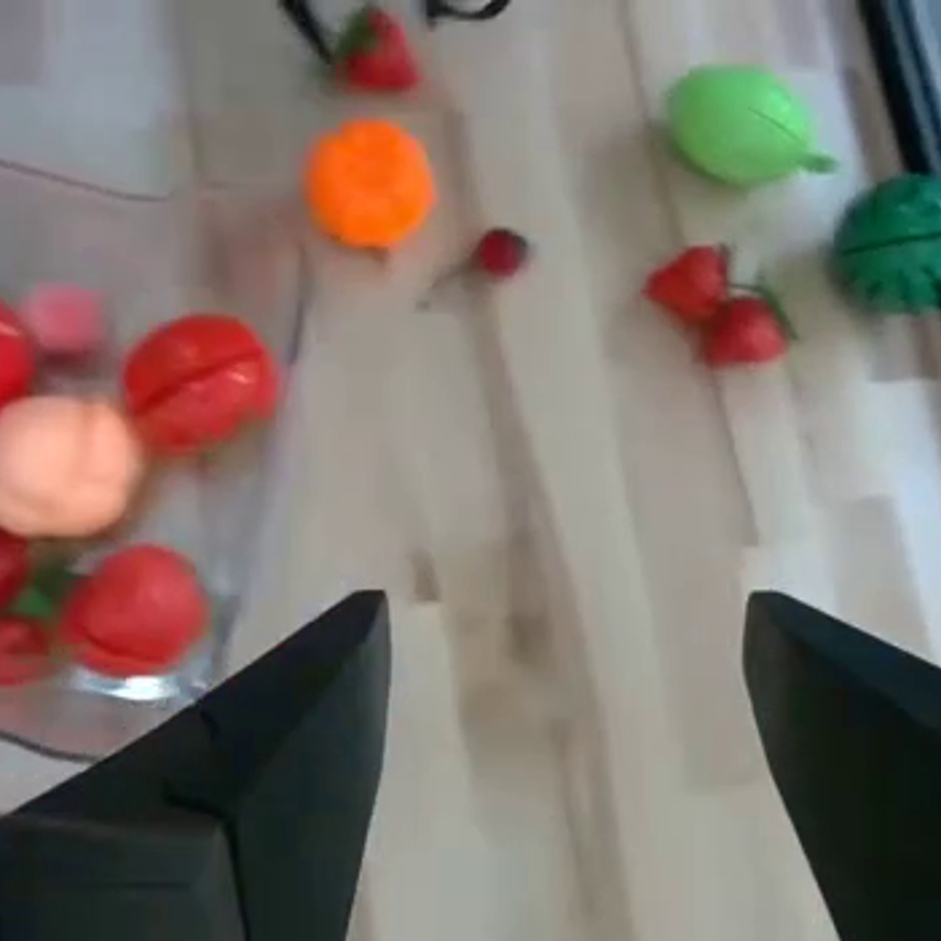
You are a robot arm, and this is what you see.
Q1. Looking at the light green fruit @ (741, 132), how wide is it? In centimetres, please. Tell me briefly.
A1. Close to 5.9 centimeters.

Q2. Tell me the distance from the viewpoint to the toy watermelon @ (907, 245). In centimetres, please. Answer in a sentence.
A2. It's roughly 38.0 centimeters from the lens.

Q3. Which would the camera see as farther away: the light green fruit @ (741, 132) or the red cherry @ (9, 642)? Answer in a sentence.
A3. That's the light green fruit.

